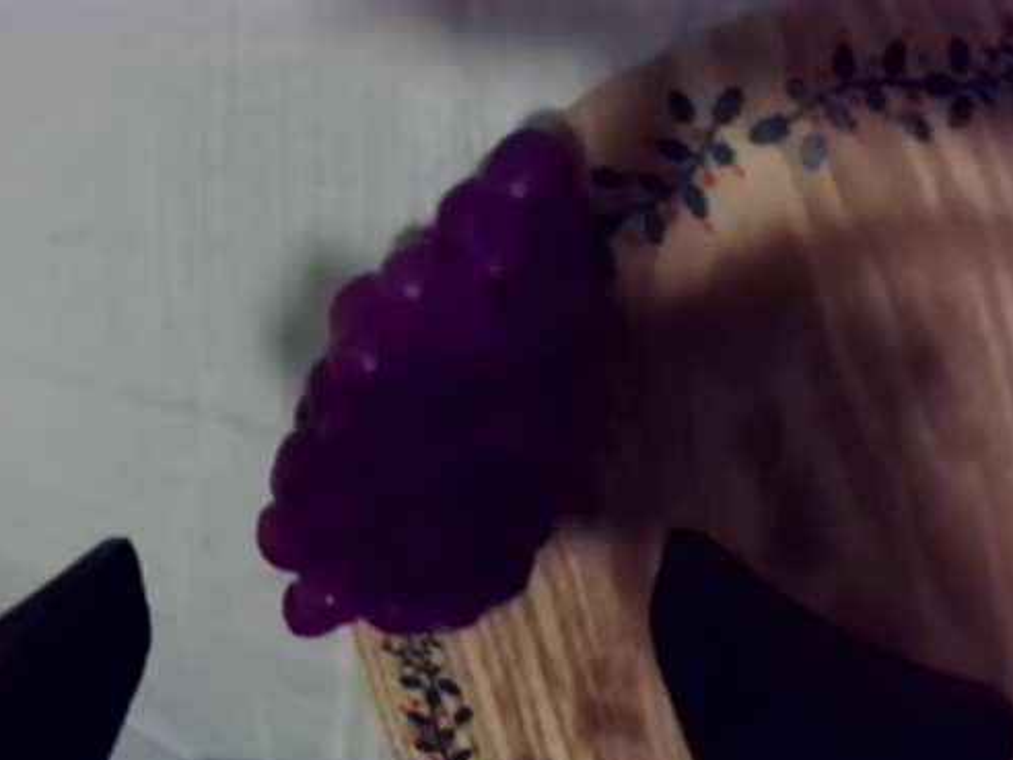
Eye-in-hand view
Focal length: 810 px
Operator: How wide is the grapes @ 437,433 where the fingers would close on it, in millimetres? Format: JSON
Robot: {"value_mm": 61}
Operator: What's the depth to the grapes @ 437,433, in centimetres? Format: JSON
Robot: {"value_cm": 15.2}
